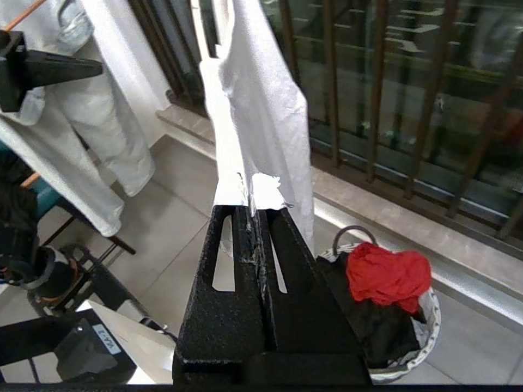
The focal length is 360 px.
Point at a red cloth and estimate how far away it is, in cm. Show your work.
Pixel: (388, 275)
Edge pixels: (381, 304), (393, 253)
Apparent span = √((393 - 381)² + (304 - 253)²) = 52 px
True span ≈ 13.9 cm
Depth = focal length × true span / apparent span = 360 × 13.9 / 52 = 96.2 cm
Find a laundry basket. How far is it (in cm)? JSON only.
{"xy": [383, 376], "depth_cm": 80.3}
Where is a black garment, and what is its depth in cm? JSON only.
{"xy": [381, 323], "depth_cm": 90.1}
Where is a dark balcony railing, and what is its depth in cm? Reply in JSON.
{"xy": [429, 75], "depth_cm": 76.9}
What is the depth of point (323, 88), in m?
1.009
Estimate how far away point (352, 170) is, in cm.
117.7
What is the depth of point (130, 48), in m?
1.658
